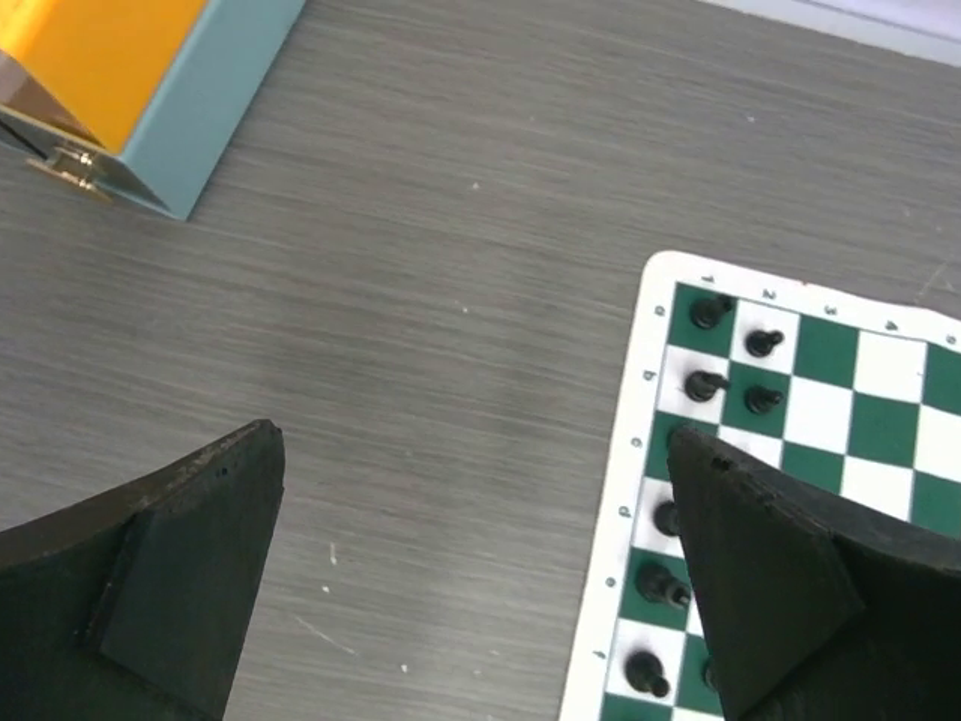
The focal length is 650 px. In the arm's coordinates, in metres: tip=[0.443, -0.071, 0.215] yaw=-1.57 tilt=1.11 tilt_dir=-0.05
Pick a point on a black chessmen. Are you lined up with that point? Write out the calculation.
Black chessmen: pixel (646, 675)
Going straight down, the gripper lands at: (443, 484)
Offset right in the picture ~ 0.101 m
Offset up in the picture ~ -0.094 m
Picture right, in the arm's axes = (cos(yaw), sin(yaw)) = (cos(-1.57), sin(-1.57)) = (0.001, -1.000)
Picture up, in the arm's axes = (-sin(yaw), cos(yaw)) = (1.000, 0.001)
Move = offset right * picture right + offset up * picture up = 0.101 * (0.001, -1.000) + (-0.094) * (1.000, 0.001) = (-0.094, -0.101) m
Goal = tip + move = (0.443, -0.071) + (-0.094, -0.101) = (0.349, -0.172) m
Length of the move = sqrt((-0.094)**2 + (-0.101)**2) = 0.138 m
Lined up (within 0.02 m)? 0.138 >= 0.02, so no
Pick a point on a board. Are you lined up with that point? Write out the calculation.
Board: pixel (916, 427)
Going straight down, the gripper lands at: (443, 484)
Offset right in the picture ~ 0.266 m
Offset up in the picture ~ 0.031 m
Picture right, in the arm's axes = (cos(yaw), sin(yaw)) = (cos(-1.57), sin(-1.57)) = (0.001, -1.000)
Picture up, in the arm's axes = (-sin(yaw), cos(yaw)) = (1.000, 0.001)
Move = offset right * picture right + offset up * picture up = 0.266 * (0.001, -1.000) + 0.031 * (1.000, 0.001) = (0.031, -0.266) m
Goal = tip + move = (0.443, -0.071) + (0.031, -0.266) = (0.474, -0.337) m
Length of the move = sqrt(0.031**2 + (-0.266)**2) = 0.268 m
Lined up (within 0.02 m)? 0.268 >= 0.02, so no
